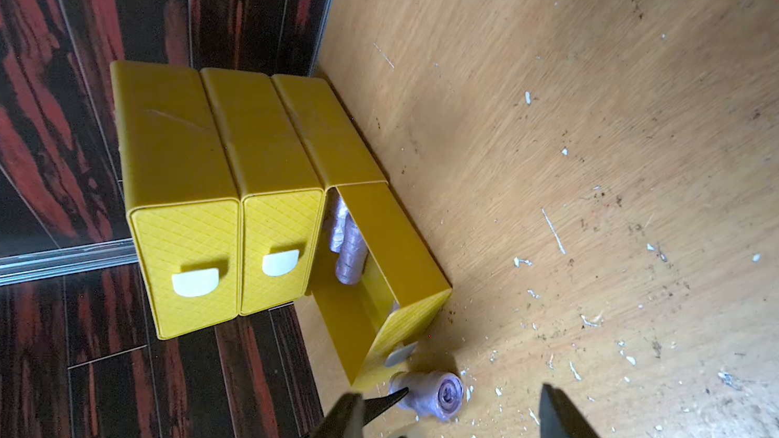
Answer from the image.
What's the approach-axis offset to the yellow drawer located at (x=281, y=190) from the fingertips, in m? 0.232 m
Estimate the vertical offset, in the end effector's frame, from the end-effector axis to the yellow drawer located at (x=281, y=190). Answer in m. 0.040 m down
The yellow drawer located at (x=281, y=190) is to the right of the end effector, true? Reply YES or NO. NO
